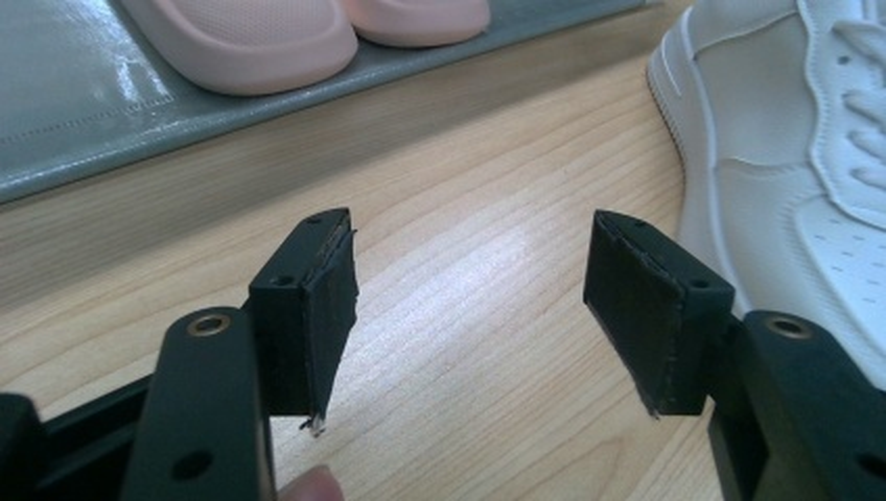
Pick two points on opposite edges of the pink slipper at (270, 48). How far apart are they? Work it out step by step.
Physical span ≈ 8.8 cm
Edges: (155, 48), (356, 48)
Span in the image = 356 - 155 = 201 px
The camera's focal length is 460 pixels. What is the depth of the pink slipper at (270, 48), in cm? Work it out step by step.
Depth = focal length × physical span / span in the image = 460 × 8.8 / 201 = 20.1 cm
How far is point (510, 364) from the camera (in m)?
0.174
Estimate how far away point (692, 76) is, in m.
0.248
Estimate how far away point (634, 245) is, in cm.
9.1
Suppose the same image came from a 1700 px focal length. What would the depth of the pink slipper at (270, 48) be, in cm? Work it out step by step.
Depth = focal length × physical span / span in the image = 1700 × 8.8 / 201 = 74.4 cm
